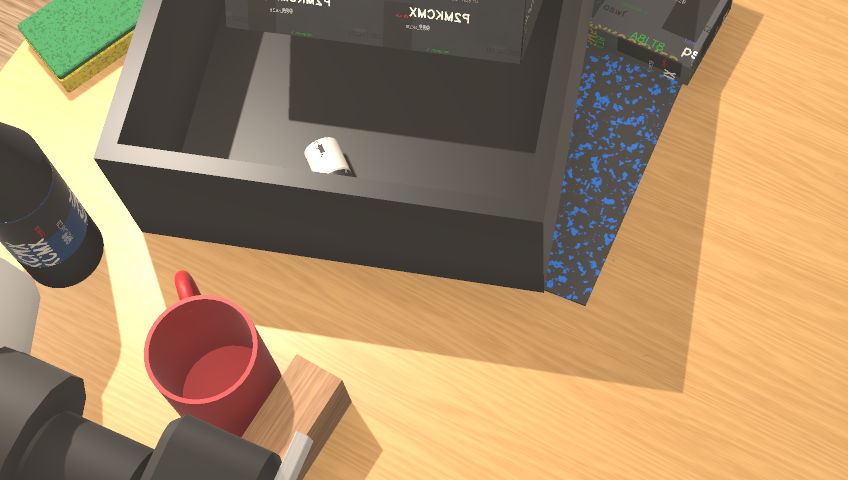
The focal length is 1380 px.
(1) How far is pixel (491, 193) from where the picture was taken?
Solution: 39.6 in
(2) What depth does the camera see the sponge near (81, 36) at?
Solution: 41.8 in
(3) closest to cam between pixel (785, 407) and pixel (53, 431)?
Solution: pixel (53, 431)
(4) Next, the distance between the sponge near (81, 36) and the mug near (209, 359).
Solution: 11.1 in
